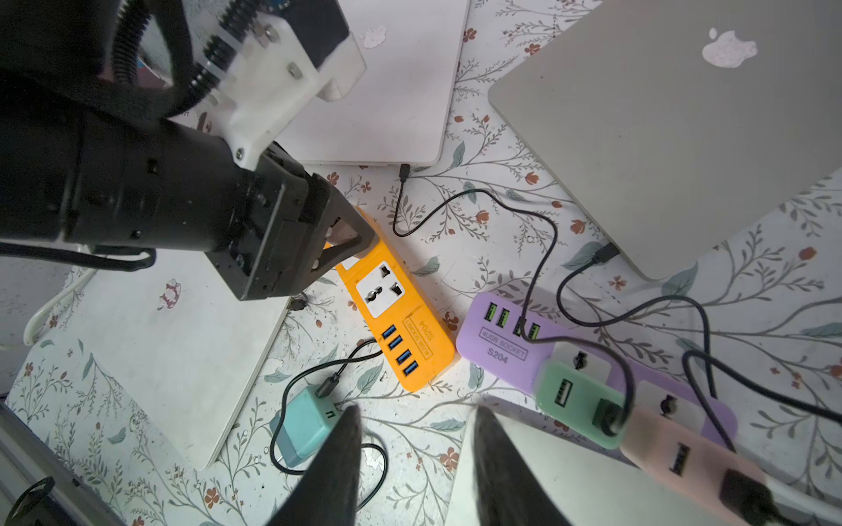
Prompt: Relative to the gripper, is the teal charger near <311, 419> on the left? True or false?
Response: true

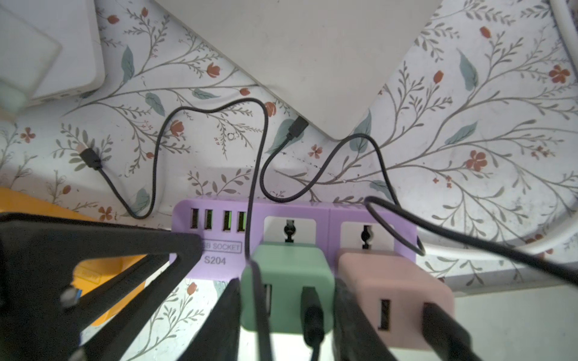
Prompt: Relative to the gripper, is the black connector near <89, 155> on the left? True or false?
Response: true

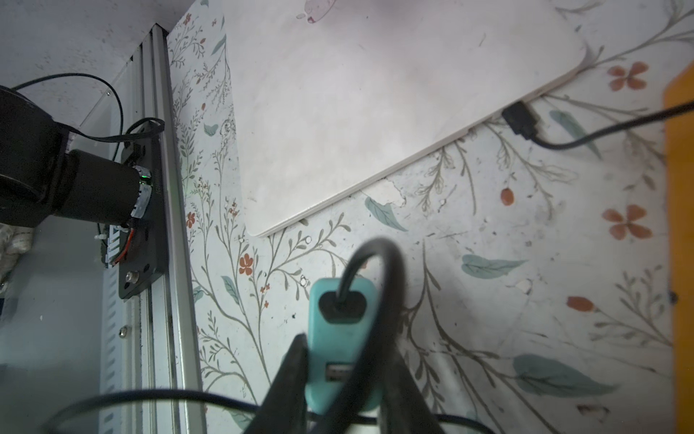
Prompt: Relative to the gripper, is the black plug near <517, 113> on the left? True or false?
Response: false

